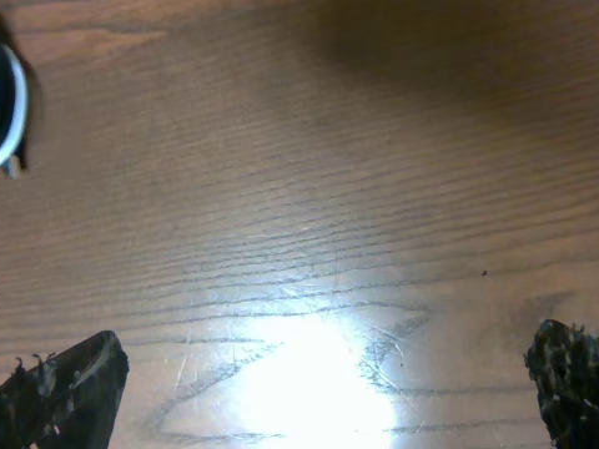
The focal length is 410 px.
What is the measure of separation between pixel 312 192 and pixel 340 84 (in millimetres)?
60

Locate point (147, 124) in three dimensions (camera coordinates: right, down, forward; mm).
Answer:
(-84, -56, 229)

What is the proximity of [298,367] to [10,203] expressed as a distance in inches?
7.73

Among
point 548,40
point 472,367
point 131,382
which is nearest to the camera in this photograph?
point 548,40

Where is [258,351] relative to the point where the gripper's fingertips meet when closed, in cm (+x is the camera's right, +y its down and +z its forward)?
(-2.8, 4.1, 14.7)

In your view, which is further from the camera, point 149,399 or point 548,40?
point 149,399

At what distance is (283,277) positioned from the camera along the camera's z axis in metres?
0.233

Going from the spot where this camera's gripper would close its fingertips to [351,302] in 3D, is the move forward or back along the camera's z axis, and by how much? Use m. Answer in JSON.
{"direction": "forward", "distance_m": 0.136}

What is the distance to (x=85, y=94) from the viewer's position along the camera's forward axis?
0.230 metres

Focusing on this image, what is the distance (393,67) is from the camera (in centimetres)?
21.0

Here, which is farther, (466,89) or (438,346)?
(438,346)

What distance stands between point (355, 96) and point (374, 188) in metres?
0.050

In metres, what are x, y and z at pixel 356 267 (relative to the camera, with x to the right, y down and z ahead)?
(0.032, 0.024, 0.227)

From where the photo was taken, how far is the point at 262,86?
0.219 meters

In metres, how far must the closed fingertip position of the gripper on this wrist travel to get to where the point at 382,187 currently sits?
0.142

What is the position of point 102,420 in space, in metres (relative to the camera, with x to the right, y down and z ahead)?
(-0.042, 0.043, 0.089)

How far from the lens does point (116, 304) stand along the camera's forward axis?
247 millimetres

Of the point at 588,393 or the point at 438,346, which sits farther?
the point at 438,346

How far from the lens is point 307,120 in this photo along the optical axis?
21.9 cm

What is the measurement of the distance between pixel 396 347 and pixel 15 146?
0.242 meters

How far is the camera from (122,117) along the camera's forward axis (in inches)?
9.06

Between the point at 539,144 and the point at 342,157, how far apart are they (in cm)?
10.4

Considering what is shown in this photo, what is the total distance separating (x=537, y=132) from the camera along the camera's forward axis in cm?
20.6

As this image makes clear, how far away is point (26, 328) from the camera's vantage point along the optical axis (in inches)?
10.10

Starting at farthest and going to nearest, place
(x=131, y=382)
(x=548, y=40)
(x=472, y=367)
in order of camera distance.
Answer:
(x=131, y=382), (x=472, y=367), (x=548, y=40)

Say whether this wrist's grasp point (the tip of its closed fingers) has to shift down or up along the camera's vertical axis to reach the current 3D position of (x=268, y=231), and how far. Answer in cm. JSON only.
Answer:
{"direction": "up", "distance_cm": 3.1}

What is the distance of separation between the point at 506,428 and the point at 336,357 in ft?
0.356
